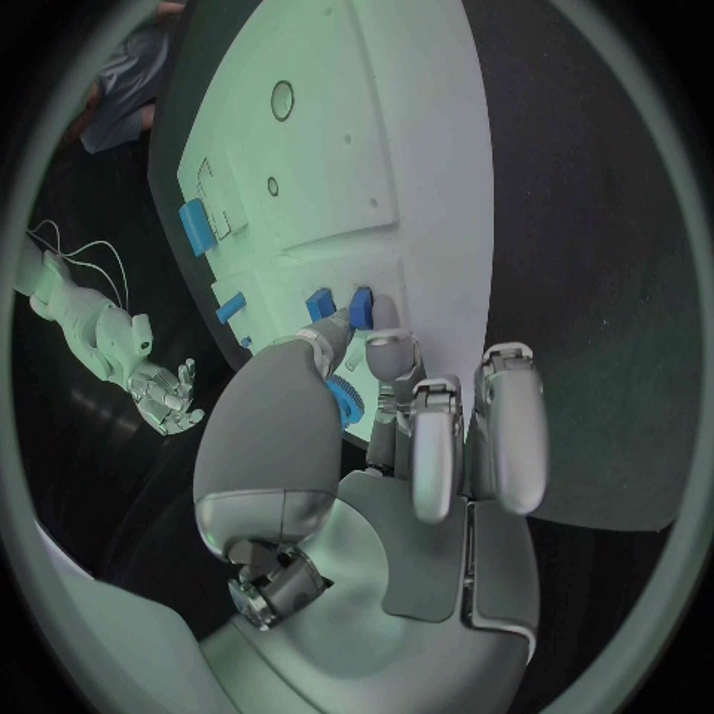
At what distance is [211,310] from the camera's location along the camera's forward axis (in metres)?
0.396

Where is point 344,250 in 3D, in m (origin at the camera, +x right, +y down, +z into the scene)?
(-0.009, -0.060, 0.132)

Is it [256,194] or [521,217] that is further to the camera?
[256,194]

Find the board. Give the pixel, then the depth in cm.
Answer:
(374,136), 7.9 cm

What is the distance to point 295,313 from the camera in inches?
7.86

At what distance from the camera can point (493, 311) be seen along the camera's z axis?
0.336 feet

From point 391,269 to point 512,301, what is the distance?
72mm

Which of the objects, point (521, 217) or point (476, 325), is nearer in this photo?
point (521, 217)

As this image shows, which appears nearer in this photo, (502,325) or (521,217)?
(521,217)

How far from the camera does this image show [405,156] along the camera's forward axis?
0.265 feet

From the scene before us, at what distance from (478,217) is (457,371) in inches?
3.34

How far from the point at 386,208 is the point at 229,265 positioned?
0.235m

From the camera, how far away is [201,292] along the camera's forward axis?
38.2 cm

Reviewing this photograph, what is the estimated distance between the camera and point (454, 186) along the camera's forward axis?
0.077 meters

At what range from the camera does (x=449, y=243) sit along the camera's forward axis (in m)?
0.095

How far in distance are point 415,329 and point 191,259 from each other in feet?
1.532

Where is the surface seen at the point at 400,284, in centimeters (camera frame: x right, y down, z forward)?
(2.6, -3.7, 12.1)

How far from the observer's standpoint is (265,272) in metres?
0.196
